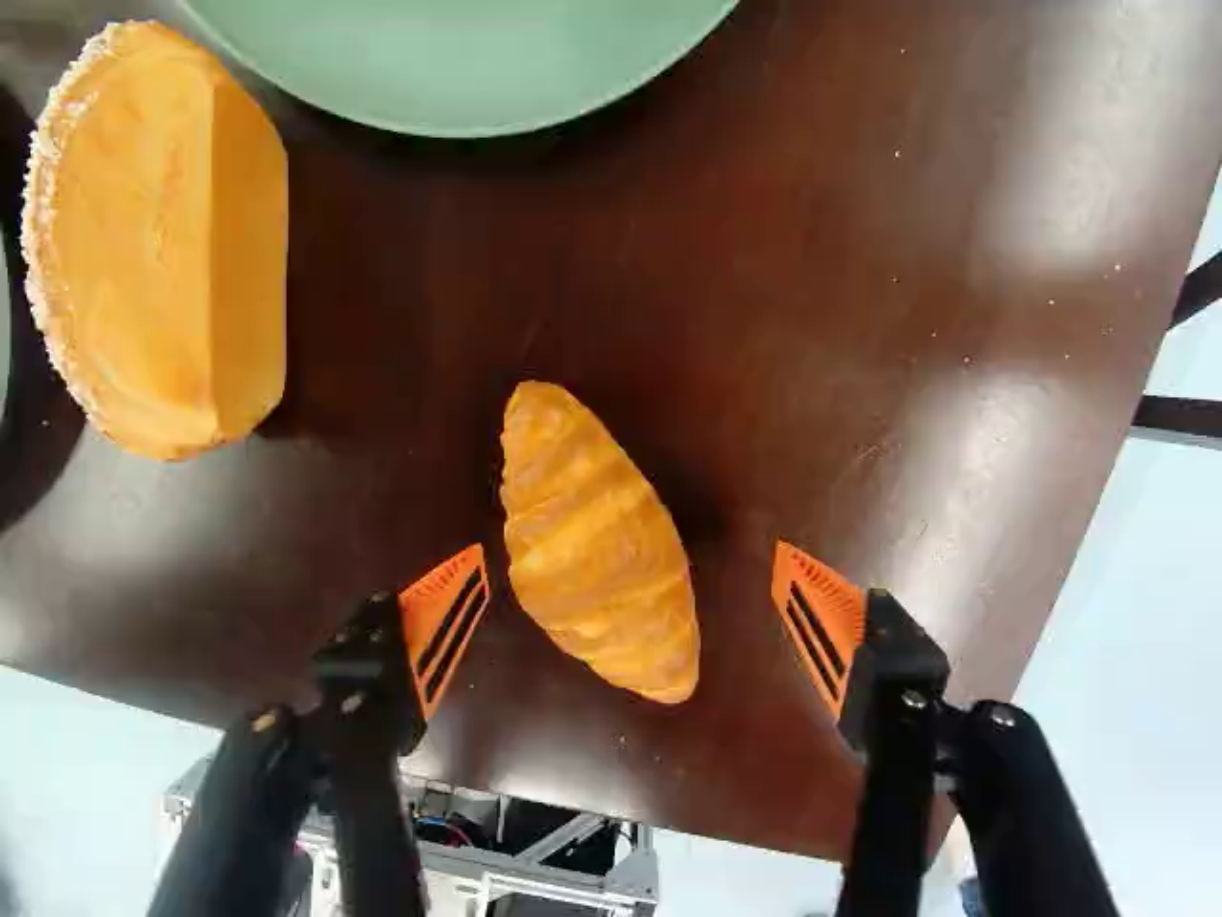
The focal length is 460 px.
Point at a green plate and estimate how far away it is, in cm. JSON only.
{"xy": [468, 58], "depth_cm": 16.2}
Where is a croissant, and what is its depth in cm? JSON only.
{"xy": [602, 543], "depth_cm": 15.9}
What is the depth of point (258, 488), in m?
0.200
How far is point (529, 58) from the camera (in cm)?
16.0
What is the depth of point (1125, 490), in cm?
92.5
